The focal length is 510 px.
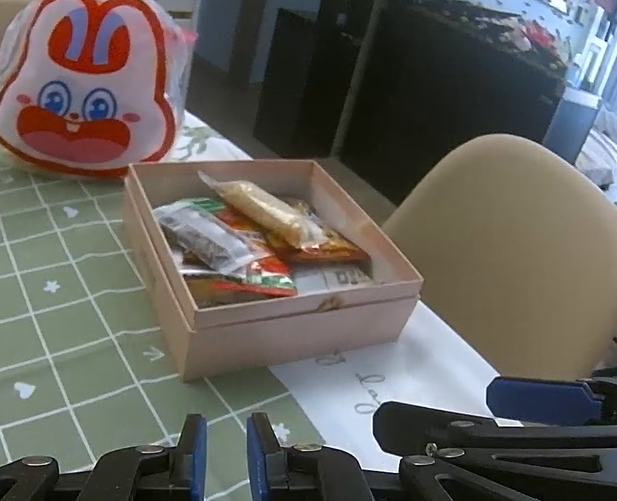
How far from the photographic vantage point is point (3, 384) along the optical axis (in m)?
0.29

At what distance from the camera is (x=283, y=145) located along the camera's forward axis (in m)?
2.57

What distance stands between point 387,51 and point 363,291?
2213 mm

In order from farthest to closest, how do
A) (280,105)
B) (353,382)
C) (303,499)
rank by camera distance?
1. (280,105)
2. (353,382)
3. (303,499)

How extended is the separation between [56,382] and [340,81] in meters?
2.38

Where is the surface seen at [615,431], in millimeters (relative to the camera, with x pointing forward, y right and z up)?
(114, 85, -45)

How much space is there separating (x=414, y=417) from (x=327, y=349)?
0.24m

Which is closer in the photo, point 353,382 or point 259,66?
point 353,382

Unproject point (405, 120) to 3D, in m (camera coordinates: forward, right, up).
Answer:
(2.356, 0.472, 0.616)

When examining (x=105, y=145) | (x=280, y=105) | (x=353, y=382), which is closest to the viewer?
(x=353, y=382)

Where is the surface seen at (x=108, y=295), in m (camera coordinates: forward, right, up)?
(0.392, -0.162, -0.035)

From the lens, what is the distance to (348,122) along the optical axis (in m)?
2.64

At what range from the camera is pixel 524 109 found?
1.86 metres

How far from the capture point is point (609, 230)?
635 millimetres

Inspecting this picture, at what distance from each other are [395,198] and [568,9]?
1.26 m

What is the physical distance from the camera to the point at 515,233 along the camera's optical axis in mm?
727

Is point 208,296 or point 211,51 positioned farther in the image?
point 211,51

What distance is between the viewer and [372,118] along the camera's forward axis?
2511 millimetres

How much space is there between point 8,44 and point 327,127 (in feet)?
7.36

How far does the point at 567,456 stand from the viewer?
10.3cm

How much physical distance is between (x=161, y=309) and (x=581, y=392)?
11.51 inches

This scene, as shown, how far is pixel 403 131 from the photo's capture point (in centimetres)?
238.6

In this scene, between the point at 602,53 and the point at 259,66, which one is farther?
the point at 259,66
